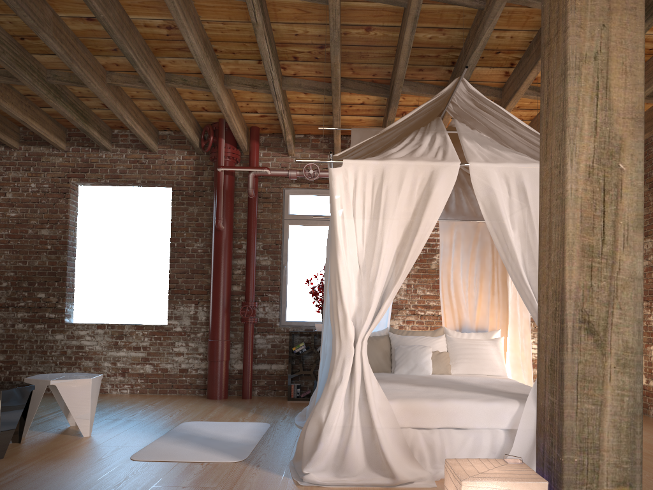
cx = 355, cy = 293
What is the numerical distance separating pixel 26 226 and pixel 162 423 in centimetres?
363

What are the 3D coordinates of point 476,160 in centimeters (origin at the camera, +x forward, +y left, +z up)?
(376, -81, 89)

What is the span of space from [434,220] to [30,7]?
11.4 ft

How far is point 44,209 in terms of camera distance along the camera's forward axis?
7.16 m

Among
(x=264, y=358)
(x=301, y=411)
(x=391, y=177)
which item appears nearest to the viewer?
(x=391, y=177)

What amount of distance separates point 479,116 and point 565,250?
2.38 metres

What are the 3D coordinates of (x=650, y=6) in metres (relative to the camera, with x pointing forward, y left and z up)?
(4.10, -2.15, 2.09)

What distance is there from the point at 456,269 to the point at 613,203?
392 cm

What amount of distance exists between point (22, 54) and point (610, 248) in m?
5.48

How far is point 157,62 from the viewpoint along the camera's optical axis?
540cm

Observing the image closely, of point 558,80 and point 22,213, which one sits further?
point 22,213

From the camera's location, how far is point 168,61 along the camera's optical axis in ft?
17.8

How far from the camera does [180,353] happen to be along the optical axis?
714cm

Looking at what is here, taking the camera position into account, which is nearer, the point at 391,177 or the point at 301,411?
the point at 391,177

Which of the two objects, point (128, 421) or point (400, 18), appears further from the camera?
point (128, 421)

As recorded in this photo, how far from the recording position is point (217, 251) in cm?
689

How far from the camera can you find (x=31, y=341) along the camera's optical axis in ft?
23.3

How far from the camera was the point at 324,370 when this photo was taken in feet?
17.8

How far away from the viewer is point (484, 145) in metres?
4.07

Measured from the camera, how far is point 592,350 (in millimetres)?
2009

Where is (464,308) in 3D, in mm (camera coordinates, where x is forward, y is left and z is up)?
(5917, -1158, -156)

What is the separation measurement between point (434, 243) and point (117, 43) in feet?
13.9

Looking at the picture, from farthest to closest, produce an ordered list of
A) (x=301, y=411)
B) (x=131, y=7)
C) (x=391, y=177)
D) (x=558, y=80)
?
(x=301, y=411)
(x=131, y=7)
(x=391, y=177)
(x=558, y=80)
